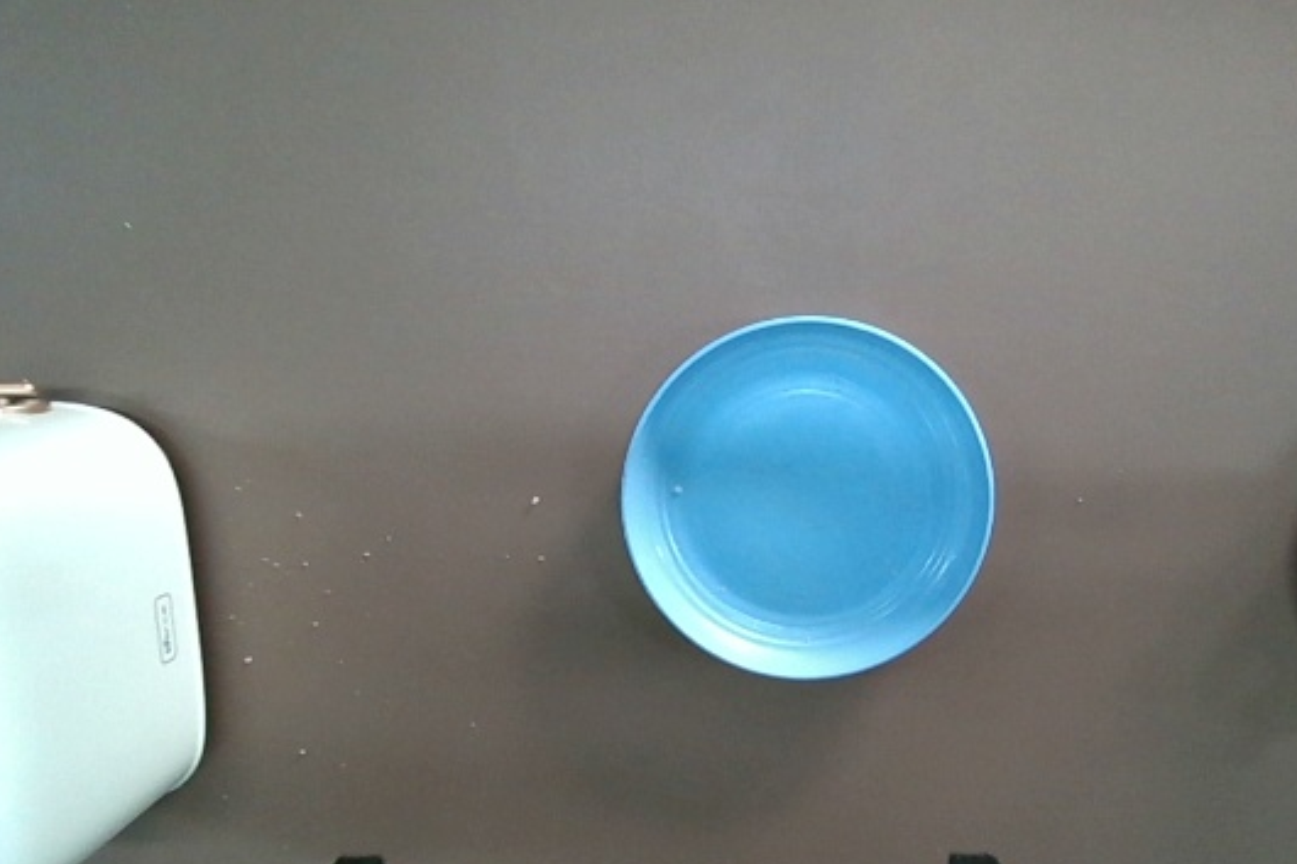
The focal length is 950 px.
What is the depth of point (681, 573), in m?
0.530
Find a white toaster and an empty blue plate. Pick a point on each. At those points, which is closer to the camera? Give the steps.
White toaster: at (50, 654), depth: about 42.2 cm
Empty blue plate: at (806, 493), depth: about 52.5 cm
Compare the depths: 42.2 < 52.5
Answer: white toaster
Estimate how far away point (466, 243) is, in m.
0.502
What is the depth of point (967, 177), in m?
0.492
